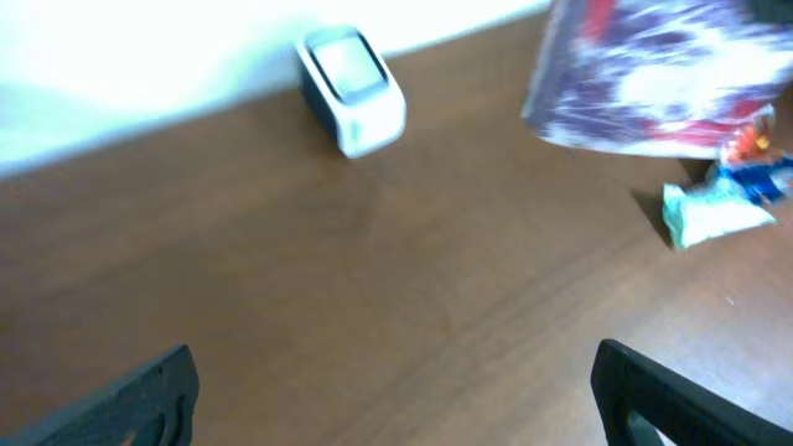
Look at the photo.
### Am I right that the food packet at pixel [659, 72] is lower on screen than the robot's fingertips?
No.

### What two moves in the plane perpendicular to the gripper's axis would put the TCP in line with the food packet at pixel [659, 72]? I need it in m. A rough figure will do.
The gripper should go 0.16 m right and 0.05 m up.

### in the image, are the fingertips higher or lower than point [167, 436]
The fingertips are higher in the image.

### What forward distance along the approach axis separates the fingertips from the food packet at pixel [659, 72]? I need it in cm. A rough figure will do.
About 18 cm along the axis.

